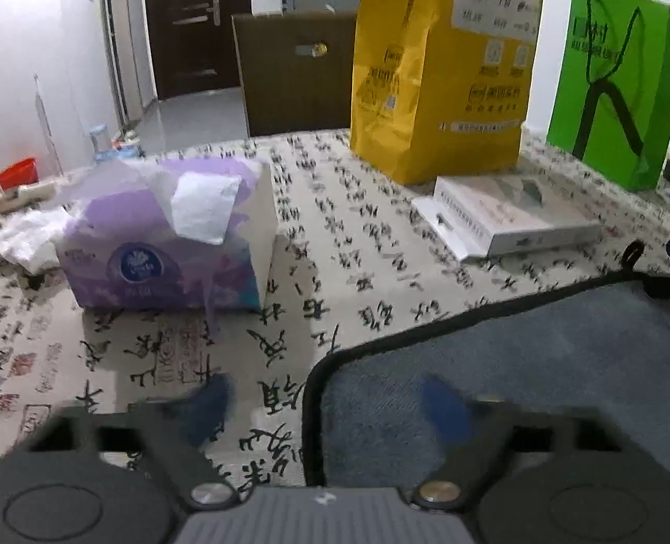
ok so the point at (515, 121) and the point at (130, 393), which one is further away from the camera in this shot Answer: the point at (515, 121)
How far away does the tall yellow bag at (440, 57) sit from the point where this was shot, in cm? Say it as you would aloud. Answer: twenty-nine centimetres
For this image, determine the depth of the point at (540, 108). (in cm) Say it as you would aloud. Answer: one hundred seven centimetres
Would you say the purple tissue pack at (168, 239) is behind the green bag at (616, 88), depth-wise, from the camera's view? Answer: nope
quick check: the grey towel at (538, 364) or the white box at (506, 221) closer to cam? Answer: the grey towel
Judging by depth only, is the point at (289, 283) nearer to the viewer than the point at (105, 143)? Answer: yep
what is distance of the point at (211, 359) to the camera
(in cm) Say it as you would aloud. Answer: twenty-one centimetres
